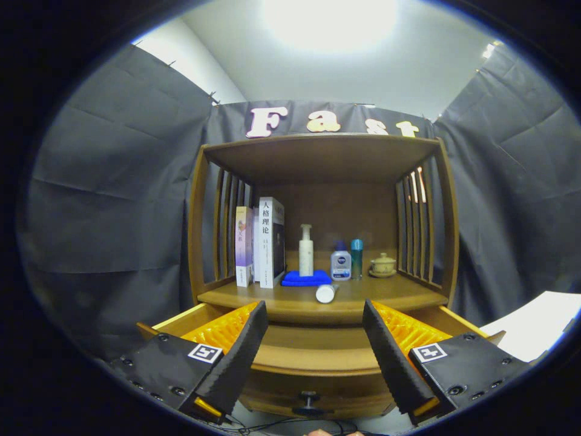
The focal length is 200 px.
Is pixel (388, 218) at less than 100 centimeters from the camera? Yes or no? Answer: Yes
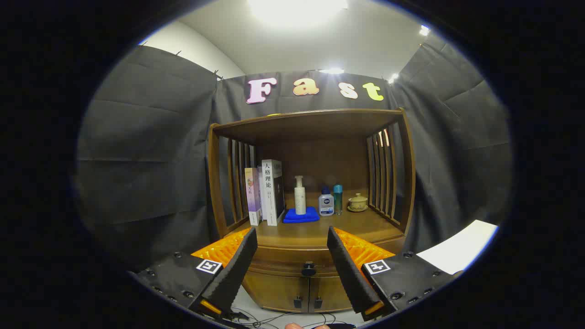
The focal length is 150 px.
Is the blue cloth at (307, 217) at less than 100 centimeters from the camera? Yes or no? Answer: Yes
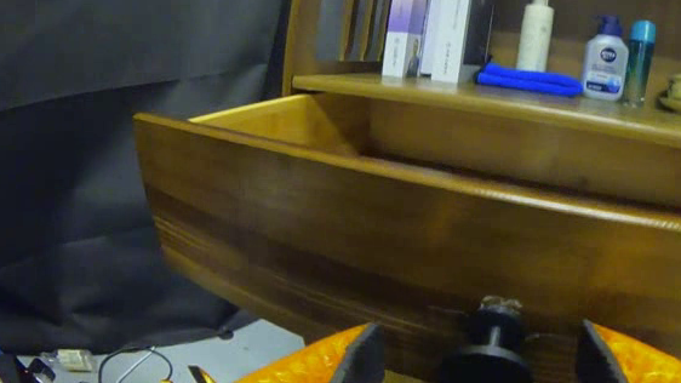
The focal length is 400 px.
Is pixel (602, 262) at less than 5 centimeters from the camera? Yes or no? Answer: No
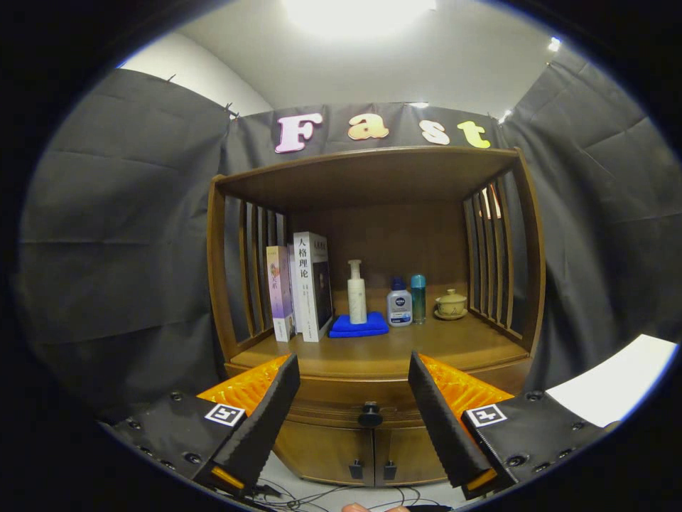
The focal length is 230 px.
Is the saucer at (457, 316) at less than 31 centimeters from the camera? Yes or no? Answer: No
